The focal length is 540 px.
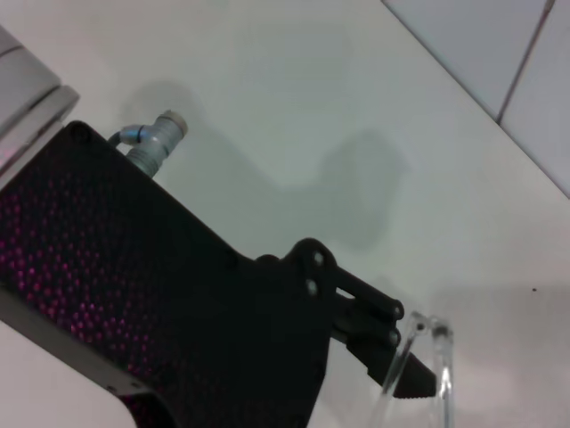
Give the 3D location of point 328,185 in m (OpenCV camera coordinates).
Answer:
(0.030, -0.025, 0.436)

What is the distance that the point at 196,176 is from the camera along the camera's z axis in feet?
1.453

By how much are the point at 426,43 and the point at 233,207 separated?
0.781 ft

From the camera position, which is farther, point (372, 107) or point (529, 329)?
point (372, 107)

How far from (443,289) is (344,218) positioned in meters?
0.090

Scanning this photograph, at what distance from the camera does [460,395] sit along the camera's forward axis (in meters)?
0.356

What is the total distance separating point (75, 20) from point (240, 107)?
20.2cm

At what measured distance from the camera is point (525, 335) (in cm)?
37.3

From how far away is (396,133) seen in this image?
18.05 inches

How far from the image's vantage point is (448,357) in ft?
1.204

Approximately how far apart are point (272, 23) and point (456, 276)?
0.299 meters

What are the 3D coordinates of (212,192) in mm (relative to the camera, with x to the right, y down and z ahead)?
(-64, -19, 435)

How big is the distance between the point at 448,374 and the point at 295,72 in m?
0.290

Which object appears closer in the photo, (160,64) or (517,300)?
(517,300)

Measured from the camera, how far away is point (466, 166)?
441 mm

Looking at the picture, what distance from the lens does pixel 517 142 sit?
1.459ft

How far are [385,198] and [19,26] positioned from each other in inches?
15.62

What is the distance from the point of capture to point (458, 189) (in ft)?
1.413

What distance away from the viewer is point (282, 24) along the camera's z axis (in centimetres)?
52.5

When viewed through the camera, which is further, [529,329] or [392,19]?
[392,19]

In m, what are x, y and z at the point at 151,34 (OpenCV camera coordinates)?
(-0.134, -0.174, 0.523)
